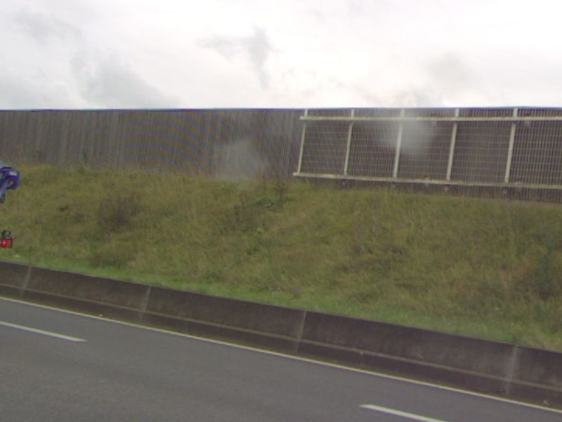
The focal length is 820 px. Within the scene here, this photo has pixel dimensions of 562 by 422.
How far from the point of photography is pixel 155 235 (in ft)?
91.9

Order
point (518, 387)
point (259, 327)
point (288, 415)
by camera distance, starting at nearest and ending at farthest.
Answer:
point (288, 415), point (518, 387), point (259, 327)

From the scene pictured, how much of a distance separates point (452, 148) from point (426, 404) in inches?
600

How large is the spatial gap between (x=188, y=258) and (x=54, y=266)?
4440 mm

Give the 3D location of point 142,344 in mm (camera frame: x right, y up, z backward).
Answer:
(-2451, -2353, -15570)

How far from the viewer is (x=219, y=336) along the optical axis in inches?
749

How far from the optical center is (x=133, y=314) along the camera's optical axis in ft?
69.6

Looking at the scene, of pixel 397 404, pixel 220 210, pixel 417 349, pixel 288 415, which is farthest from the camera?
pixel 220 210

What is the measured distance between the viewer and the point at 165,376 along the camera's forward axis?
11.4m

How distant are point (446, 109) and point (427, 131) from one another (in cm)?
89

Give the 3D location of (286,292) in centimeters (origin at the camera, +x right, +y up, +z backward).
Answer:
(18, -202, -2166)

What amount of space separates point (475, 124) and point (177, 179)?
12108 millimetres

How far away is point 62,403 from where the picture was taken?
8.41m

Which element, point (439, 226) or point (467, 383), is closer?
point (467, 383)

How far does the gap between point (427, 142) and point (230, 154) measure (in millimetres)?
8812

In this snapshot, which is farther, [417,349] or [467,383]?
[417,349]

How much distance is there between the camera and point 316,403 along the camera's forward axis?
34.6ft

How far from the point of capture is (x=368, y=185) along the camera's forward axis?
27.9m

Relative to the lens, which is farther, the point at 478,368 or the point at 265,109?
the point at 265,109

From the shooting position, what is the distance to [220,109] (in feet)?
109

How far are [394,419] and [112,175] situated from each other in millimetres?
26282

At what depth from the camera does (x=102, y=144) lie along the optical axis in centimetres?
3775

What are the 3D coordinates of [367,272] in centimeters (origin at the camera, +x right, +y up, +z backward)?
(228, -153, -2145)
